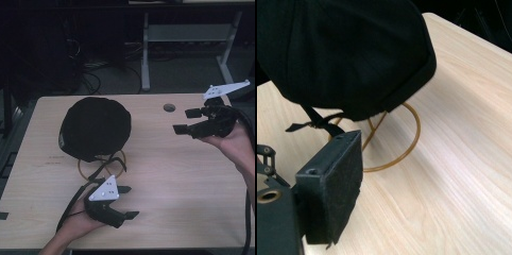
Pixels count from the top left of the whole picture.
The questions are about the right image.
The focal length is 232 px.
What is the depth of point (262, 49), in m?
0.204
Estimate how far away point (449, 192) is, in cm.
31.6
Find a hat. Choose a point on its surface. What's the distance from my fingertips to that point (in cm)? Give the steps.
Where the fingertips would meet: pixel (435, 140), depth ≈ 11.2 cm
Hat: pixel (336, 54), depth ≈ 20.4 cm
Forward = object depth − fingertip depth = 20.4 − 11.2 = 9.2 cm
Right of the fingertips ≈ -8.0 cm
Down from the fingertips ≈ -7.1 cm
Straight-line distance = √(forward² + right² + down²) = √(9.2² + (-8.0)² + (-7.1)²) = 14.1 cm
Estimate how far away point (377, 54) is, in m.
0.213
